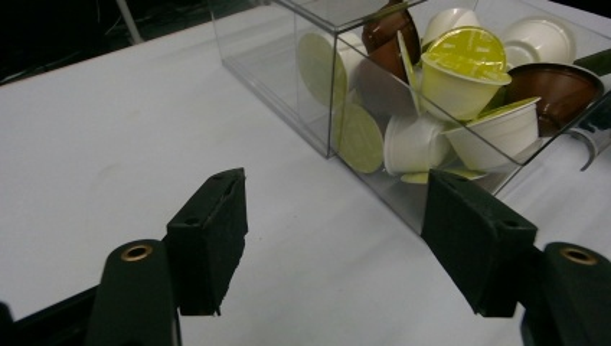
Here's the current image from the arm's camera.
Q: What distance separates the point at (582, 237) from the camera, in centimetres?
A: 27.5 centimetres.
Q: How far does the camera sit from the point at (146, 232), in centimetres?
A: 23.6 centimetres.
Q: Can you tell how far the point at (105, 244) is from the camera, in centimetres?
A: 22.1 centimetres.
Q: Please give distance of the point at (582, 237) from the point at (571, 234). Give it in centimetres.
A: 0.9 centimetres.
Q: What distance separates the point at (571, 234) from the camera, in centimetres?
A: 27.6 centimetres.
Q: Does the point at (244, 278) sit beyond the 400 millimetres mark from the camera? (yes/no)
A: No.
